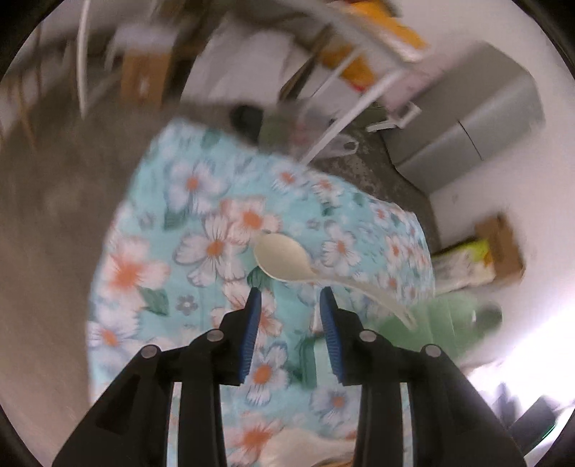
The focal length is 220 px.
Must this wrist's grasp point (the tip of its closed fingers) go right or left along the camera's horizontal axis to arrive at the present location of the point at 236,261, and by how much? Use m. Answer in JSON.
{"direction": "left", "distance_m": 0.049}

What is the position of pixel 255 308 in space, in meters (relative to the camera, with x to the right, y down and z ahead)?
(-0.015, 0.032, 0.102)

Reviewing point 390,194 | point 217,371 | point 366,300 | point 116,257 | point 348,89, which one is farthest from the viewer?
point 390,194

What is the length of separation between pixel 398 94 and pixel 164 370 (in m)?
2.039

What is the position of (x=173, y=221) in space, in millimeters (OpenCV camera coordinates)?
(-108, -20, 189)

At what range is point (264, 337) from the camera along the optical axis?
19.6cm

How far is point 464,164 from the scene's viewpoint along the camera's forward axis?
1369mm

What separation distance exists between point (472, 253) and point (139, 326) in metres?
1.605

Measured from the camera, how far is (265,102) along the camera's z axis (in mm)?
1035

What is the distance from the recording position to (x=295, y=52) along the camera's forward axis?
81.9cm

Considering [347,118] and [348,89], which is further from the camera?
[348,89]

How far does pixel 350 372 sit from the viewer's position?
2.54 inches

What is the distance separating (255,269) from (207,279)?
5.1 centimetres

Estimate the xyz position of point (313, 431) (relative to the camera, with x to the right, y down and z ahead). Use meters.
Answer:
(0.029, 0.209, 0.176)

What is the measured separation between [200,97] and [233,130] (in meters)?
0.268

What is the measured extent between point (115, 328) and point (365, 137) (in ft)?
6.258

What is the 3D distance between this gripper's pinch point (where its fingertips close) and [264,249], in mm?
103

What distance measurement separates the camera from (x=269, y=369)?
187 millimetres

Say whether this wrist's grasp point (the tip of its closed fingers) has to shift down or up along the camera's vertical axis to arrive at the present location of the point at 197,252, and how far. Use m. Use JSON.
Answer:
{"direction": "up", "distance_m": 0.025}

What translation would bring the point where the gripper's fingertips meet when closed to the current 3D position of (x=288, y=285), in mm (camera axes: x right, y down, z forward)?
(1, 10, 100)

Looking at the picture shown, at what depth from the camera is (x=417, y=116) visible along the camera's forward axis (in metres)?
1.404

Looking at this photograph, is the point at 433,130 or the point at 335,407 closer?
the point at 335,407

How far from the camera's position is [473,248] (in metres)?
1.070

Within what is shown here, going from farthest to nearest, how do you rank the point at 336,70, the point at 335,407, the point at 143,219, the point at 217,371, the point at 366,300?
the point at 336,70
the point at 366,300
the point at 335,407
the point at 143,219
the point at 217,371

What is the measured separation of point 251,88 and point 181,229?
1.083 meters

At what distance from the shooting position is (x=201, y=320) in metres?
0.172
